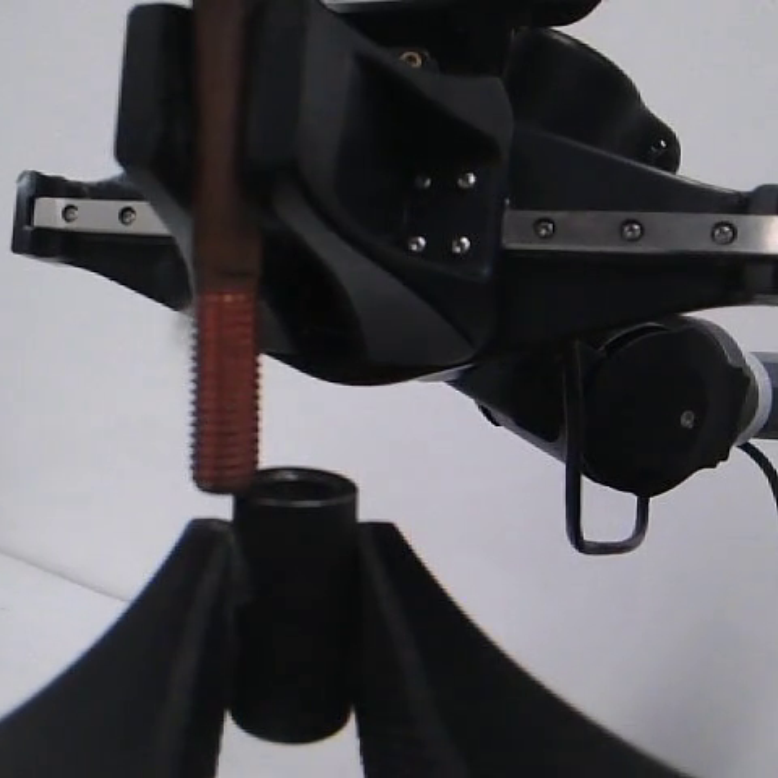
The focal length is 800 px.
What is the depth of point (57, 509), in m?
0.800
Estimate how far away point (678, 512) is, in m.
0.636
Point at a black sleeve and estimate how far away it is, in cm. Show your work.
Location: (297, 608)
Opposite edges: (295, 743), (299, 469)
Size in pixels = sqrt((299 - 295)^2 + (743 - 469)^2) = 274 px
True size ≈ 3.4 cm
Distance from the camera = focal length * true size / size in pixels = 800 * 3.4 / 274 = 9.9 cm
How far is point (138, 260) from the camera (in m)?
0.186
